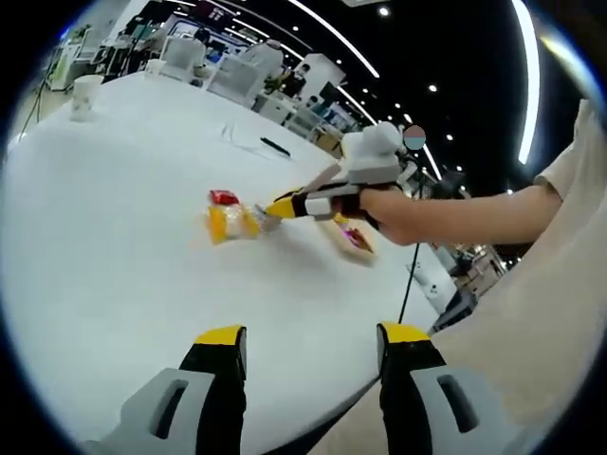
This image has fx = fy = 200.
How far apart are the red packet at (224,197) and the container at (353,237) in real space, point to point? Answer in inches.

11.4

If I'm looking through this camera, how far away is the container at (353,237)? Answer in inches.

17.6

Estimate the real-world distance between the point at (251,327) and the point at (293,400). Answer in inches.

3.5

